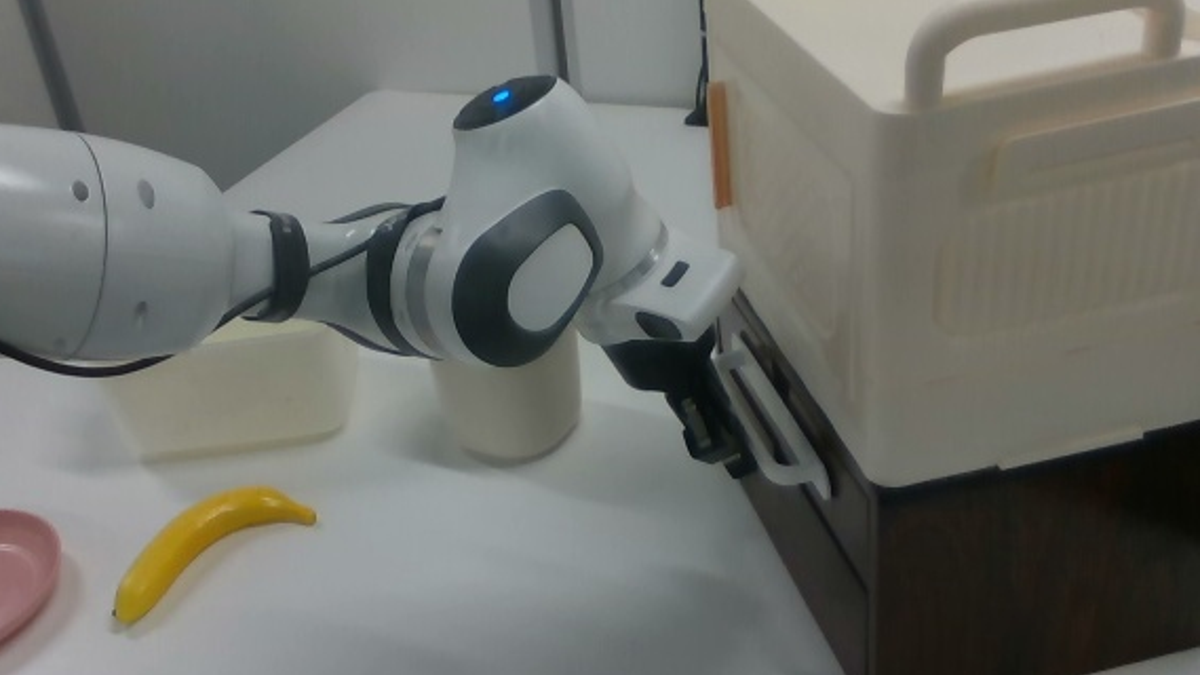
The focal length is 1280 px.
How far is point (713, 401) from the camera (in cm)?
91.0
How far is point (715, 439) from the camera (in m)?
0.875
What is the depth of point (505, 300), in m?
0.734
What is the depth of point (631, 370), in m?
0.873
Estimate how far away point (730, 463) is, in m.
0.951
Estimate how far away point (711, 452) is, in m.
0.888
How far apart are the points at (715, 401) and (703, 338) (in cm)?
6.1
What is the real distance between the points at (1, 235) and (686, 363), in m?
0.463
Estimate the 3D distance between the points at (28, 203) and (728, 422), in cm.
52.8
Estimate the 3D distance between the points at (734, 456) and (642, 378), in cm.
12.0
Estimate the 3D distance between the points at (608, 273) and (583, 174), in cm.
7.0
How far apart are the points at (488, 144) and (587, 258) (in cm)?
8.9
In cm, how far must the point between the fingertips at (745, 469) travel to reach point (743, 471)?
1.7
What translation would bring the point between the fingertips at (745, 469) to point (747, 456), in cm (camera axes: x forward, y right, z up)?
-1.6, -0.1, 1.1
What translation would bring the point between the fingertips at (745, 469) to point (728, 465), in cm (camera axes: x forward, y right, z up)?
-2.1, -1.6, 0.5
